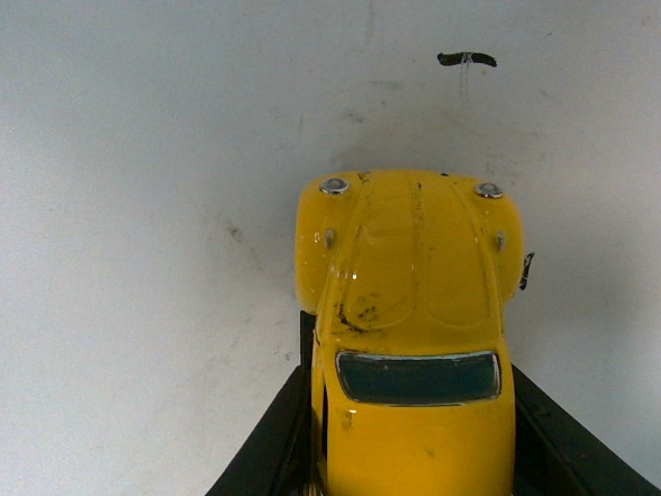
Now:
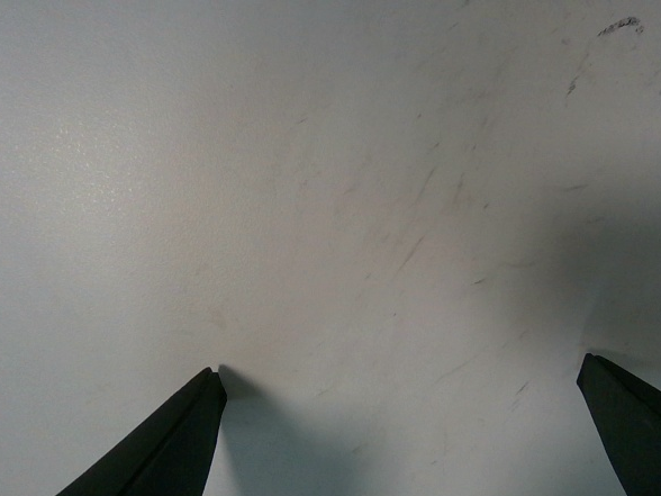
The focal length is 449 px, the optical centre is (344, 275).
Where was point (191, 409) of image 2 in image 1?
on the gripper
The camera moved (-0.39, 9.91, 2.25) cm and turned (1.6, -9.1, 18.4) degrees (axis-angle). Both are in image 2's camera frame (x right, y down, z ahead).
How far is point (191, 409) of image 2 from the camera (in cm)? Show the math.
In image 1: it moves with the camera, so can't triangulate
Depth by eye: about 8.2 cm
